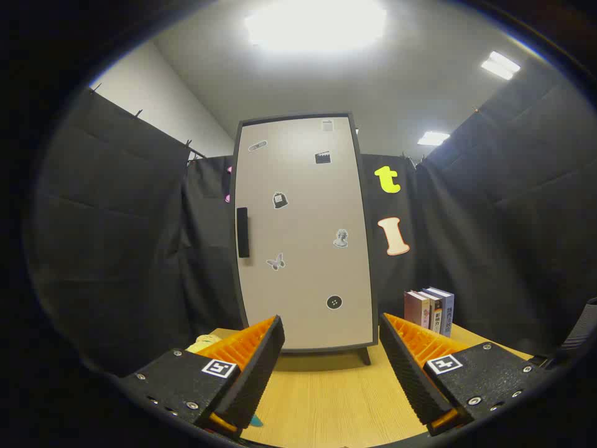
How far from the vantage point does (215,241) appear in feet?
4.444

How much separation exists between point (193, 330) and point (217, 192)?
1180 millimetres

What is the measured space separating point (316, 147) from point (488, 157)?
2.602 feet

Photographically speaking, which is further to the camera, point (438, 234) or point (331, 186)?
point (438, 234)

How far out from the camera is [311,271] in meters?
0.496

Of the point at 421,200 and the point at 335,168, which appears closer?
the point at 335,168

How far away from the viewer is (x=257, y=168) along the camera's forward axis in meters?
0.569

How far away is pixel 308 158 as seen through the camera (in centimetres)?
55.5

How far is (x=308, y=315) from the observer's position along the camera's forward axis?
18.54 inches

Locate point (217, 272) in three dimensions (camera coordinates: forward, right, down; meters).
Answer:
(1.285, -0.566, 0.365)

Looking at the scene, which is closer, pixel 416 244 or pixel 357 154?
pixel 357 154

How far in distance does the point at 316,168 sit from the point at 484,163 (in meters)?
0.811

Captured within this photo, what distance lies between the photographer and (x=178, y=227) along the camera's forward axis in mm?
1283

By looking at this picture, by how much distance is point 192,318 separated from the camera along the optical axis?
43.86 inches

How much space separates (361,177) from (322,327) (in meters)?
0.471

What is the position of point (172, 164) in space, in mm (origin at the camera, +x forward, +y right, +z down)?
(1281, -985, -518)

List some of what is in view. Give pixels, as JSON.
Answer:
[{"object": "wooden table", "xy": [328, 398]}]

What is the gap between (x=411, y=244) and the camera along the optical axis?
1359 millimetres
